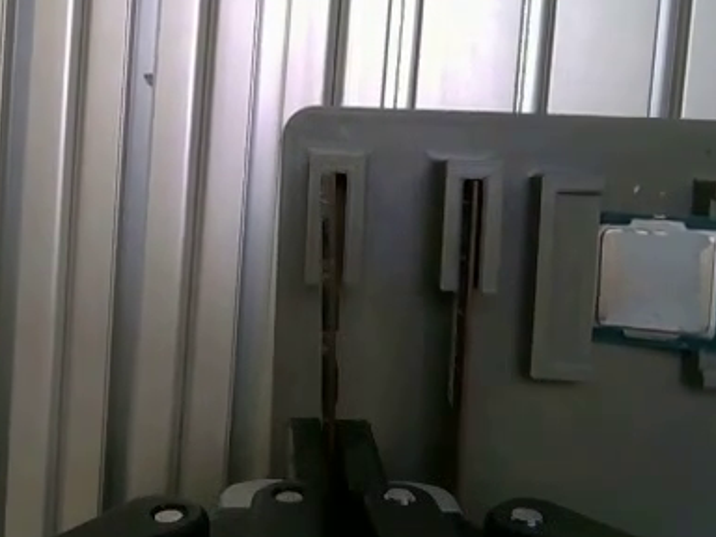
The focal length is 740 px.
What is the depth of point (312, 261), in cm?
21.3
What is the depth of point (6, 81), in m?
0.231
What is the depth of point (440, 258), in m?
0.215
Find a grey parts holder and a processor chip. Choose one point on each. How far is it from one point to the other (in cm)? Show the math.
Grey parts holder: at (707, 454), depth ≈ 21.3 cm
Processor chip: at (660, 263), depth ≈ 20.3 cm
Offset across the image ≈ 5.9 cm
Depth offset = 21.3 - 20.3 = 1.0 cm
Straight-line distance = √(offset across the image² + depth offset²) = √(5.9² + 1.0²) = 6.0 cm
